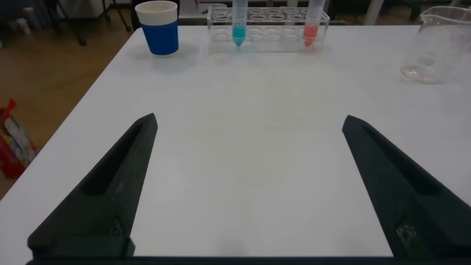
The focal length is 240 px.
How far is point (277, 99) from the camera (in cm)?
38.4
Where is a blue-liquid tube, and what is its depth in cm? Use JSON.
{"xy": [238, 29], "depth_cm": 47.3}
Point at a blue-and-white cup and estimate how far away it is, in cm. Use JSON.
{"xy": [157, 15], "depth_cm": 41.9}
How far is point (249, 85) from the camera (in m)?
0.411
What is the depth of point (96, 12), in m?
2.696
